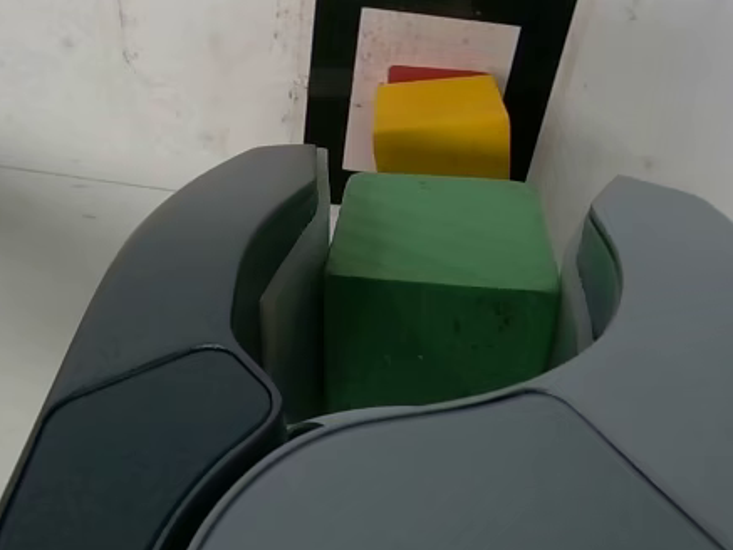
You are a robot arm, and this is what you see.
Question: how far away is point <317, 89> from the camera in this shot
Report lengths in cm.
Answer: ~26.5cm

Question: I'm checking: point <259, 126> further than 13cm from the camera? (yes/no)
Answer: Yes

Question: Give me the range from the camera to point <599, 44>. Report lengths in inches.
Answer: ~9.9in

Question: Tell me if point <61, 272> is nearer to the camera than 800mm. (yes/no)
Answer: Yes

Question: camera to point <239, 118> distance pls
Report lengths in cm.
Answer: ~27.3cm

